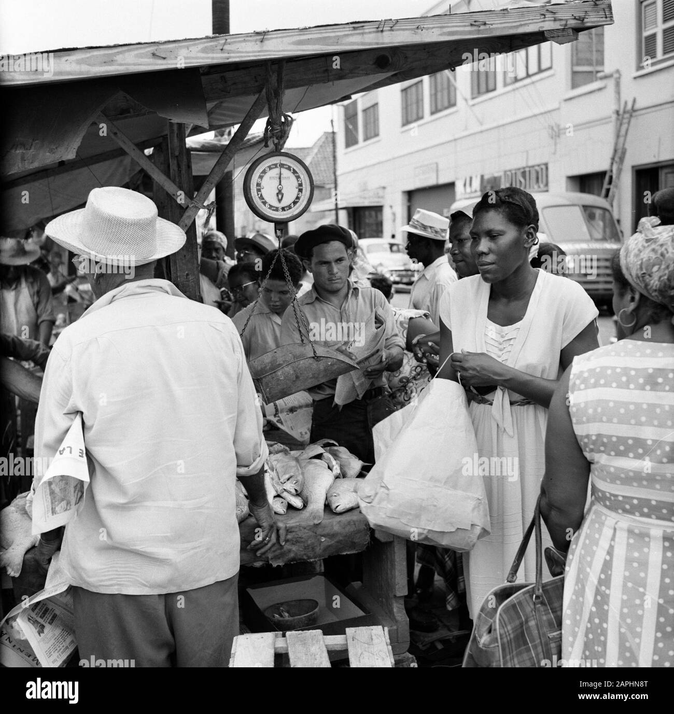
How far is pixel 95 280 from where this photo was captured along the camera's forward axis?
2188mm

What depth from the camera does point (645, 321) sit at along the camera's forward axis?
1826 mm

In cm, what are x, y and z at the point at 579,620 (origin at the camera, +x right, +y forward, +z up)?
(63, 190, -69)

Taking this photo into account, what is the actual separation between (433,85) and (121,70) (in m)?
24.8

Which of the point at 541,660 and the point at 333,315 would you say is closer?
the point at 541,660

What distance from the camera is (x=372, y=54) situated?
3.92 metres

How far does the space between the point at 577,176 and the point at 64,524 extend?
751 inches

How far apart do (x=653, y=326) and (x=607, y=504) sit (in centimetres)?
46

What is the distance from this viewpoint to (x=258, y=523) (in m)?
2.81

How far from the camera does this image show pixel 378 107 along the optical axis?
31.0 metres

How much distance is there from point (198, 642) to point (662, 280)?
5.38 feet

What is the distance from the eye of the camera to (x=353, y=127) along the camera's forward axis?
112 feet

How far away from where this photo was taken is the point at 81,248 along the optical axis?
85.0 inches

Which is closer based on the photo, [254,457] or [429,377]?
[254,457]

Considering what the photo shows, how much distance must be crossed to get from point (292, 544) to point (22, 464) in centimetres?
212

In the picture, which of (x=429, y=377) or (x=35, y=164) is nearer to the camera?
(x=35, y=164)

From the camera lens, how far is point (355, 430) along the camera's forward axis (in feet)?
13.6

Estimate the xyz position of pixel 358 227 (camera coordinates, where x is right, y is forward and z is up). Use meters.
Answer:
(1.00, 33.97, 6.04)

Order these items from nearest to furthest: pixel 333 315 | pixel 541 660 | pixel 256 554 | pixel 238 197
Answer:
pixel 541 660 → pixel 256 554 → pixel 333 315 → pixel 238 197

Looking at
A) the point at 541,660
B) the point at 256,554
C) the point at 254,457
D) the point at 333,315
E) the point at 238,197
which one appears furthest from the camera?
the point at 238,197

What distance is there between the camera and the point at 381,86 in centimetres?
486

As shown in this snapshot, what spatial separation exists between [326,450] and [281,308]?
4.05ft

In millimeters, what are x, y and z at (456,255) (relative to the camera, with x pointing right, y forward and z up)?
(729, 4445, 617)
